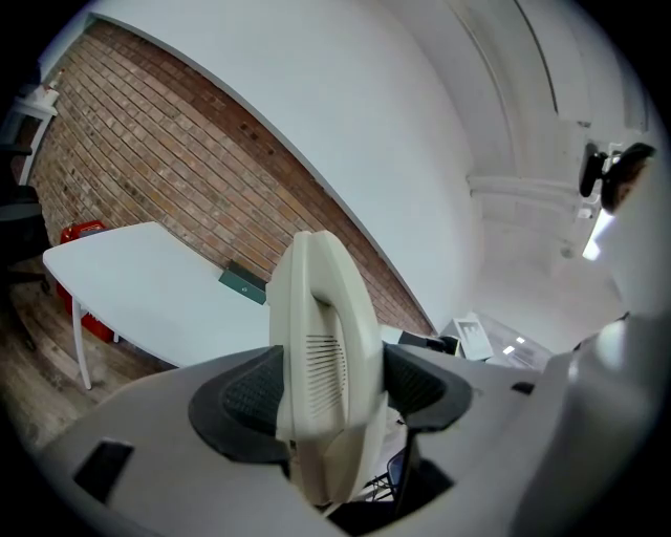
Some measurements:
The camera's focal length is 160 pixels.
the handset located at [321, 367] camera distance	8.7 cm
the spot at pixel [469, 177] depth	125.9 cm
the spot at pixel [356, 413] depth value	6.3 cm
sensor-to-spot at pixel [308, 284] distance	9.7 cm
more remote of the spot at pixel [448, 178] and the spot at pixel [266, 156]	The spot at pixel [448, 178]
Euclidean the handset located at [321, 367]–the spot at pixel [239, 227]	83.5 cm
